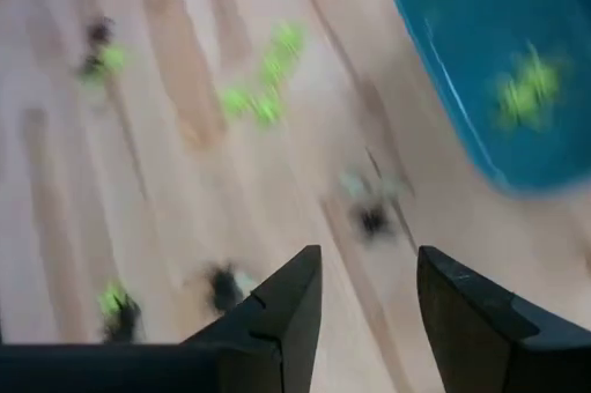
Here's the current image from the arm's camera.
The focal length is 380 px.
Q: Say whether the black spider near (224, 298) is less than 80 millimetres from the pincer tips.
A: No.
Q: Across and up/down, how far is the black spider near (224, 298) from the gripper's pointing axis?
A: 91 millimetres to the left / 96 millimetres down.
